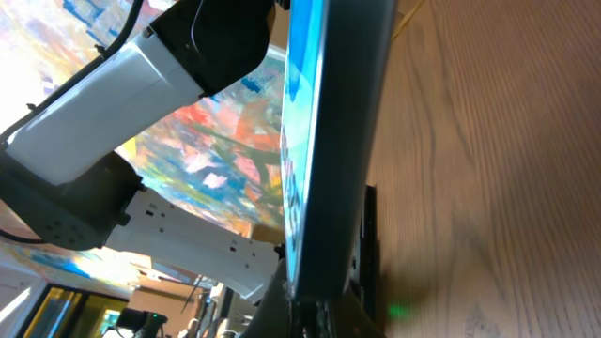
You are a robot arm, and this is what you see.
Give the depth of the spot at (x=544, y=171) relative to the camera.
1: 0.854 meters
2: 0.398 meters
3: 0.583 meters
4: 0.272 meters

4: 0.272 meters

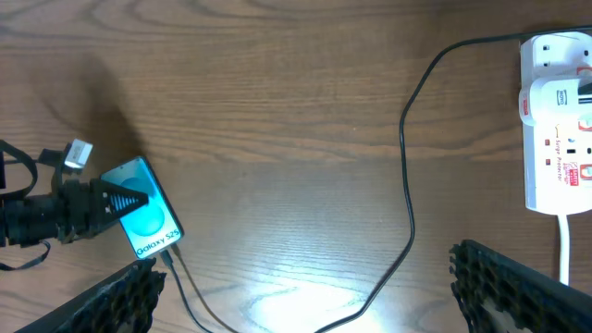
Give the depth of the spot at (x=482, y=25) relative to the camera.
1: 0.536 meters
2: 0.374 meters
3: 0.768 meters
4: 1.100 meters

2: 0.374 meters

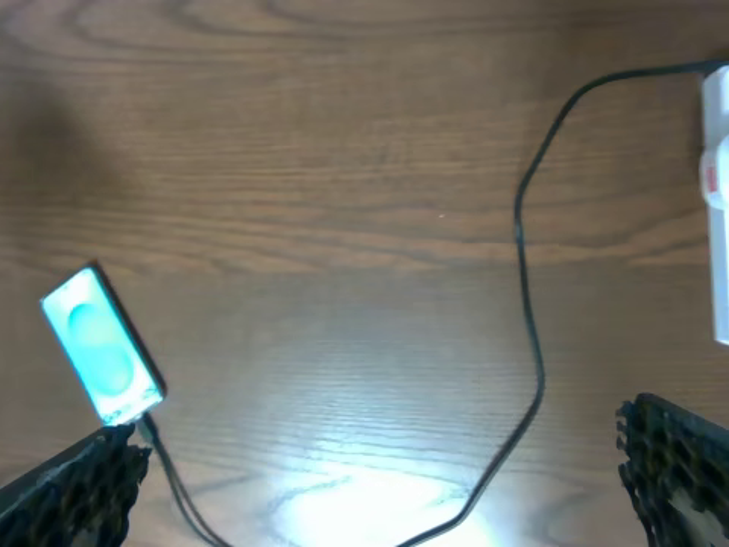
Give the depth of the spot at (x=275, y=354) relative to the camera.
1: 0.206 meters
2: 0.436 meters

2: 0.436 meters

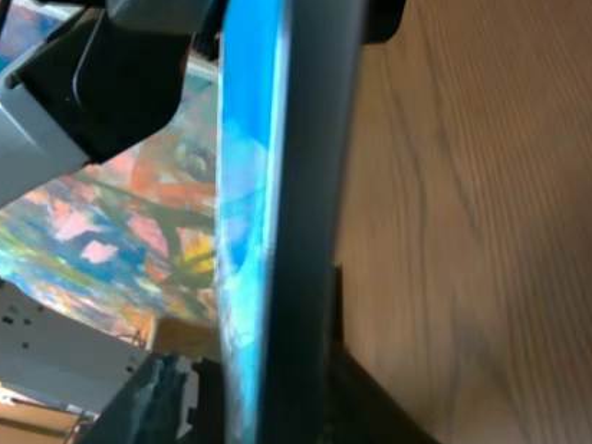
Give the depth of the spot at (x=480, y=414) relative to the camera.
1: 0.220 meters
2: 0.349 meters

2: 0.349 meters

